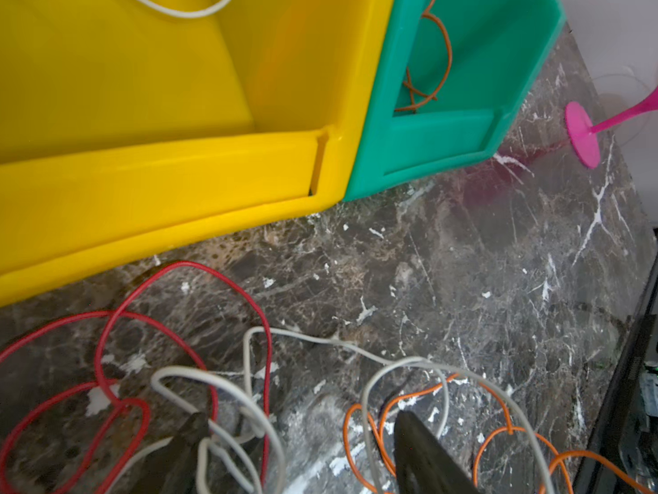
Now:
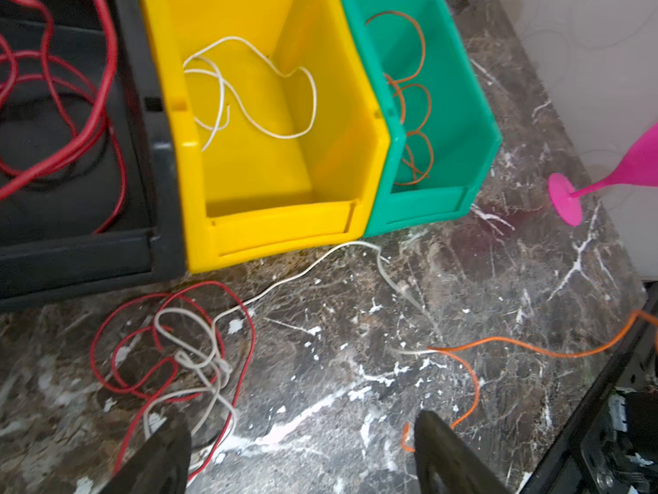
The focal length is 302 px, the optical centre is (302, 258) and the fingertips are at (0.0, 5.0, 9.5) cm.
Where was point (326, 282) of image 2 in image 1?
[285, 282]
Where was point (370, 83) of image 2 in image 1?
out of view
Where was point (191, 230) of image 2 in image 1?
out of view
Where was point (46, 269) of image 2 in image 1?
out of view
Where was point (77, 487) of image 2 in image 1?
out of view
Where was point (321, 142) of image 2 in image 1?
[259, 21]
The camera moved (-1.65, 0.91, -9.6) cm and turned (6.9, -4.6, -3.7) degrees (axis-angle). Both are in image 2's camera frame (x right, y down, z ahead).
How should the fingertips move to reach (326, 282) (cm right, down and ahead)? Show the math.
Same point in image 1: (285, 282)
Lens distortion: small
Without the rotation = (285, 282) rotated by (-6.9, 4.6, 3.7) degrees = (306, 319)
Disparity in y = 319 - 282 = 37 px
Pixels from centre = 319 - 258 = 61 px
Depth = (focal length * move down - pixels from centre * move ahead) / disparity = (302 * 0.91 - 61 * (-9.6)) / 37 = (274.82 - (-585.6)) / 37 = 860.42 / 37 = 23.3 cm
Right of the camera: about 1.9 cm
Down from the camera: about 1.7 cm
Offset = (right, down, depth) - fingertips = (1.9, 1.7, 23.3) - (0.0, 5.0, 9.5) = (1.9, -3.3, 13.8) cm
Between the fingers? no
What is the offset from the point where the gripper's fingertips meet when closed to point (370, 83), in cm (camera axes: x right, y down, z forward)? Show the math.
Same point in image 1: out of view, so can't triangulate
Depth: about 18.5 cm
Right of the camera: about 4.2 cm
Down from the camera: about -10.0 cm
Offset = (right, down, depth) - fingertips = (4.2, -10.0, 18.5) - (0.0, 5.0, 9.5) = (4.2, -15.0, 9.0) cm
Between the fingers? no
